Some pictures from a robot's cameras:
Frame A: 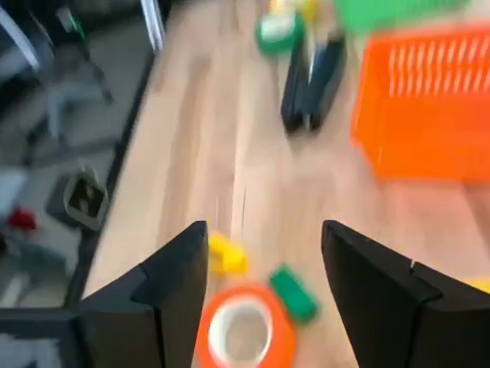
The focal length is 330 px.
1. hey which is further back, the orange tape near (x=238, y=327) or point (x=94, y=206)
Point (x=94, y=206) sits farther back.
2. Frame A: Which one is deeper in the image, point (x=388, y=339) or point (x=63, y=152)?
Point (x=63, y=152) is the more distant one.
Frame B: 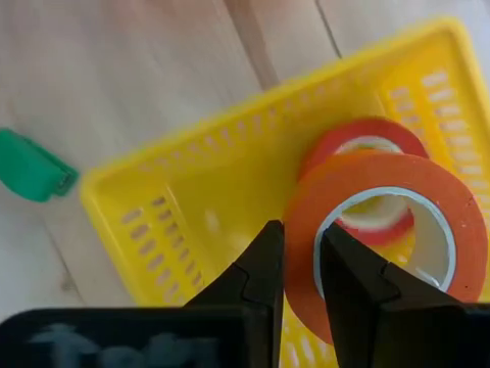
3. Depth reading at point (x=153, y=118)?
The camera is 0.175 m from point (x=153, y=118).
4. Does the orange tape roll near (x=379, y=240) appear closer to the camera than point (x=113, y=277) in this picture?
Yes.
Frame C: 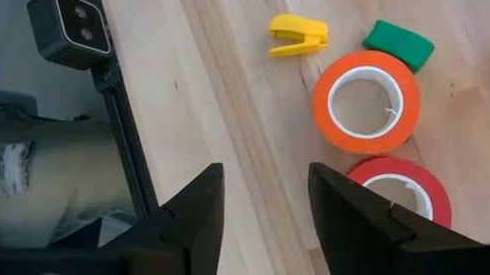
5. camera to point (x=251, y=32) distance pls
About 0.232 m from the camera.
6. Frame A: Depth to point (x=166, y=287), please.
Roughly 0.065 m.
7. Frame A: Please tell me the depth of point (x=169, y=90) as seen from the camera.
Roughly 0.436 m from the viewpoint.
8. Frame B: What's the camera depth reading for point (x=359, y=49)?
Around 0.170 m.
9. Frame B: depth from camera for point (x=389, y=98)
0.161 m or so.
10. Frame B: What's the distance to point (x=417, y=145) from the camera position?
Somewhere near 0.146 m.
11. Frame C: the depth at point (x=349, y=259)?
Depth: 0.080 m.
